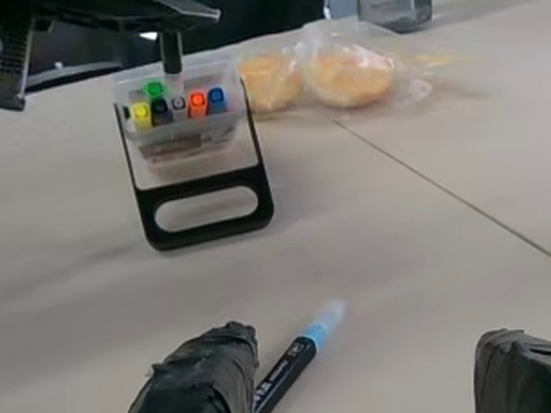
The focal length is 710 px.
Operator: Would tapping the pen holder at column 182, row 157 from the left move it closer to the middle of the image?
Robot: yes
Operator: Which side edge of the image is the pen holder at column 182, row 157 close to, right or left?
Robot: left
